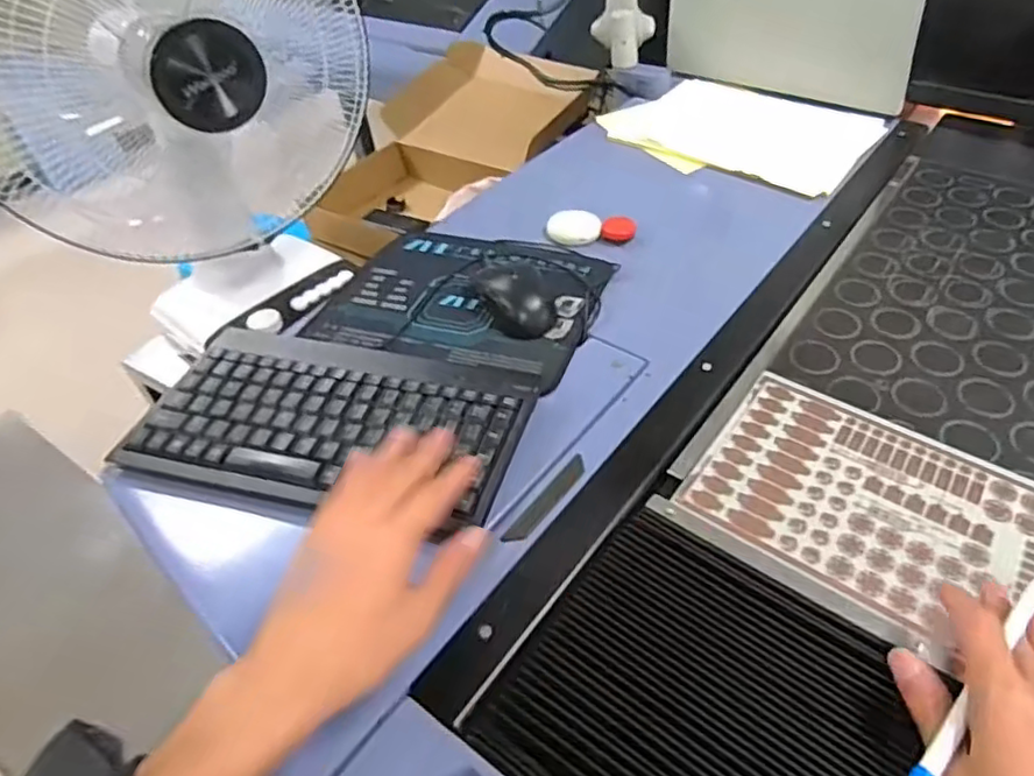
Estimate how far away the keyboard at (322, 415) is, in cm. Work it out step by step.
Edge pixels: (152, 406), (509, 466)
Actual size ~ 28.0 cm
Apparent size = sqrt((509 - 152)**2 + (466 - 406)**2) = 362 px
Focal length ~ 700 px
Distance = focal length * actual size / apparent size = 700 * 28.0 / 362 = 54.1 cm
